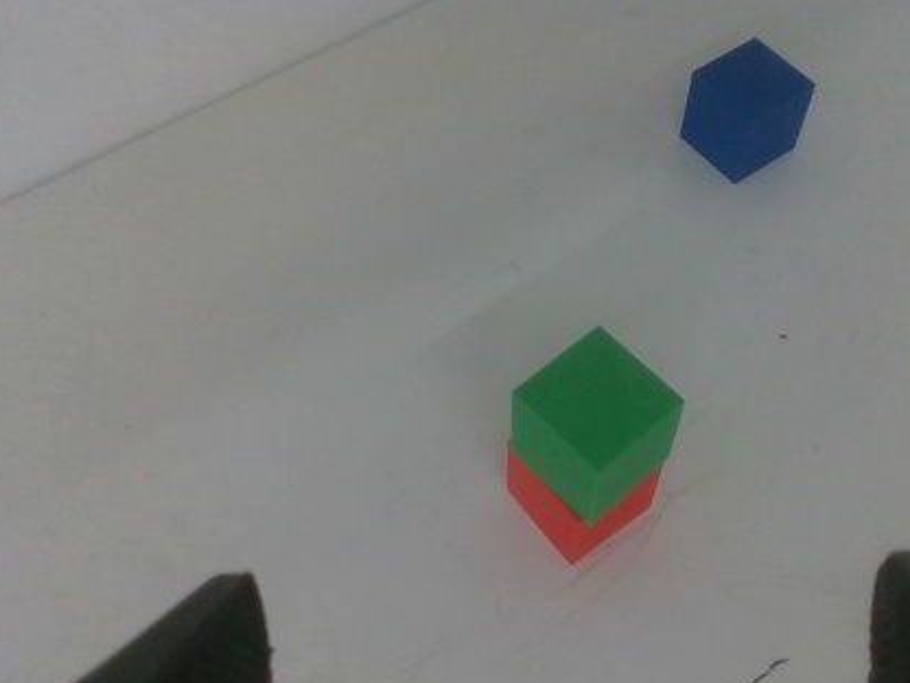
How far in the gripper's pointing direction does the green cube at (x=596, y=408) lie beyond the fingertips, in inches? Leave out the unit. 10.1
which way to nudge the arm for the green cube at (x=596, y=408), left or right right
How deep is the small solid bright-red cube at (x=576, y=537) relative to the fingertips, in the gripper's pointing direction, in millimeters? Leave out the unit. 286
